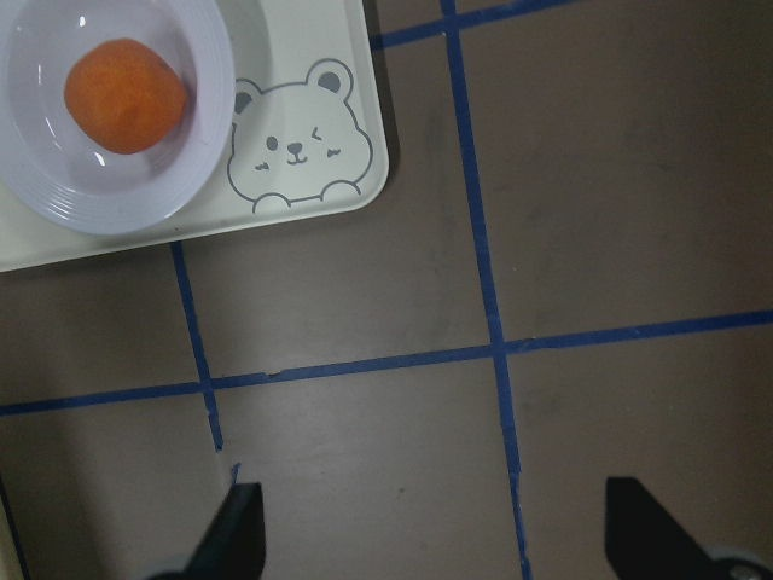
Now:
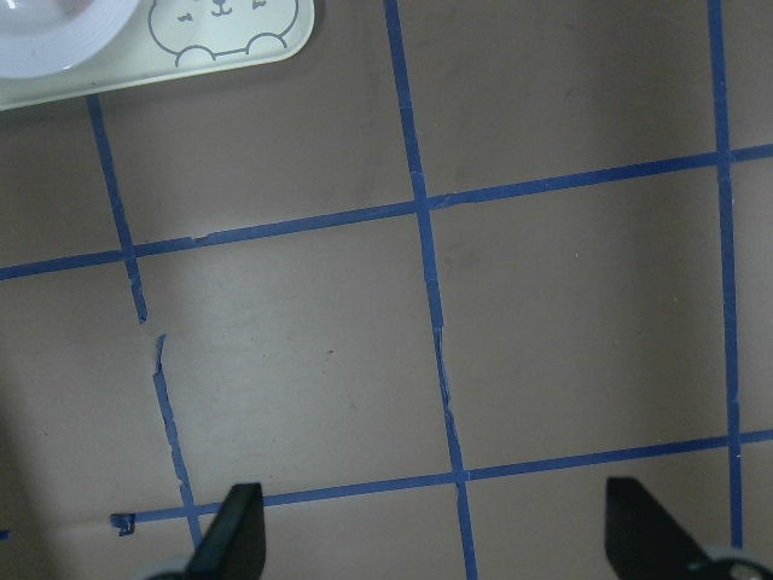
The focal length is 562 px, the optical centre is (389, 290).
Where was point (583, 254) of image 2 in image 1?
[678, 406]
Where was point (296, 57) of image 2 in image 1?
[371, 205]
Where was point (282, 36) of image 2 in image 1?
[356, 183]
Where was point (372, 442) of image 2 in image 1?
out of view
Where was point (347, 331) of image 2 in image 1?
[418, 471]
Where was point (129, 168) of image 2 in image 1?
[208, 306]
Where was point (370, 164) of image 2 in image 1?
[444, 307]
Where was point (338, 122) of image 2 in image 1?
[412, 265]
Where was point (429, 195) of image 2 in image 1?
[506, 339]
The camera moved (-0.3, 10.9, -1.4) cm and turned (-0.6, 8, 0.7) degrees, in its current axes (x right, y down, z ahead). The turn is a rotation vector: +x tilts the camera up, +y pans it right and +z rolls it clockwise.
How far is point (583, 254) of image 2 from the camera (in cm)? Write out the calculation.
In image 1: (678, 406)
Lens distortion: small
Without the rotation = (678, 406) rotated by (0.6, -8, -0.7) degrees = (586, 390)
Shift in y = 390 − 254 = 136 px
Pixels from centre = 390 − 290 = 100 px
Depth = (focal length × move down − pixels from centre × move ahead) / shift = (562 × 10.9 − 100 × (-1.4)) / 136 = (6125.8 − (-140)) / 136 = 6265.8 / 136 = 46.1 cm
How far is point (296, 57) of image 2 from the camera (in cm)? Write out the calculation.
In image 1: (371, 205)
Lens distortion: small
Without the rotation = (371, 205) rotated by (0.6, -8, -0.7) degrees = (290, 198)
Shift in y = 198 − 57 = 141 px
Pixels from centre = 198 − 290 = -92 px
Depth = (focal length × move down − pixels from centre × move ahead) / shift = (562 × 10.9 − (-92) × (-1.4)) / 141 = (6125.8 − 128.8) / 141 = 5997 / 141 = 42.5 cm
